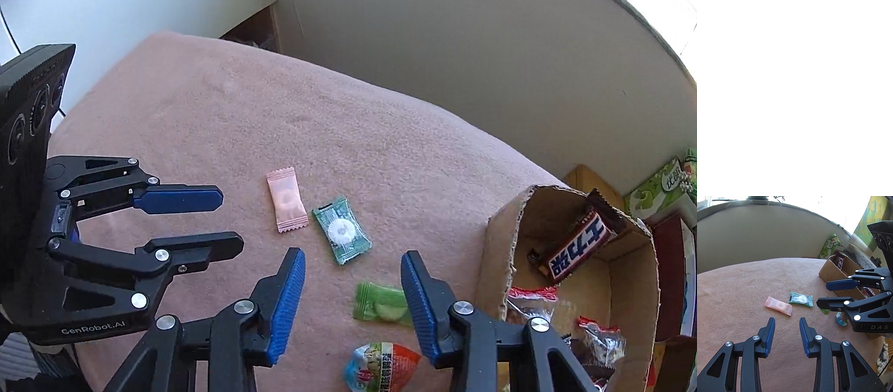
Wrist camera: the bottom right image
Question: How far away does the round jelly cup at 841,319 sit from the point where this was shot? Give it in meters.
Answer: Close to 0.161 m.

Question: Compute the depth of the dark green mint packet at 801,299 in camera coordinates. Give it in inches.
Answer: It's about 7.0 in away.

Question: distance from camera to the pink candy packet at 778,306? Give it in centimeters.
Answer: 16.0 cm.

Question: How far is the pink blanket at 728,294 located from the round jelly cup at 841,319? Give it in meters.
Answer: About 0.226 m apart.

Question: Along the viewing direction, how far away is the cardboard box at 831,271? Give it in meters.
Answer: It's 0.201 m away.

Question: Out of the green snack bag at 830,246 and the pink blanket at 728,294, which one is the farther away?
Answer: I think the green snack bag.

